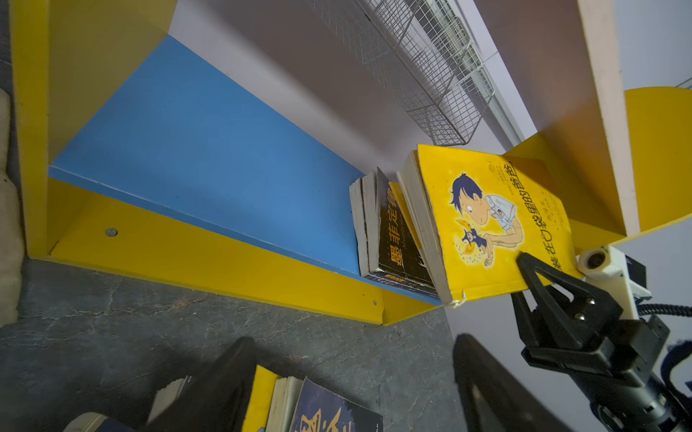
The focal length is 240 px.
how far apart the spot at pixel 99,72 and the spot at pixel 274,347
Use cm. 32.1 cm.
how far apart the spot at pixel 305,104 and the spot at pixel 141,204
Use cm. 42.6 cm.
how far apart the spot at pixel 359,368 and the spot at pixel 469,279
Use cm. 29.8 cm.
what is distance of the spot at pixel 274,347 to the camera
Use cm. 33.7 cm.
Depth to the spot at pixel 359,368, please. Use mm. 421 mm.
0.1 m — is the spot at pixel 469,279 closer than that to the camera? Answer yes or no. No.
